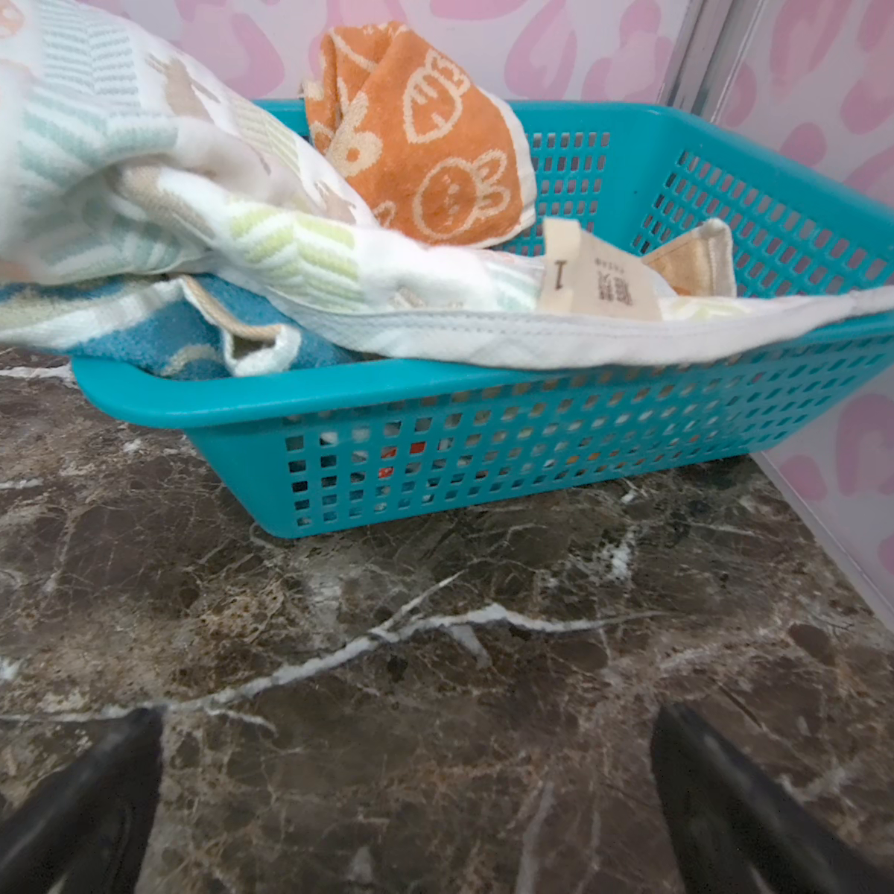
**If the image were cropped to keep only x >= width / 2, would the part of the blue towel at pixel (159, 336) be cut out?**
yes

**Is it true that the part of the white chevron towel at pixel (83, 177) is anywhere but the left half of the image?**
no

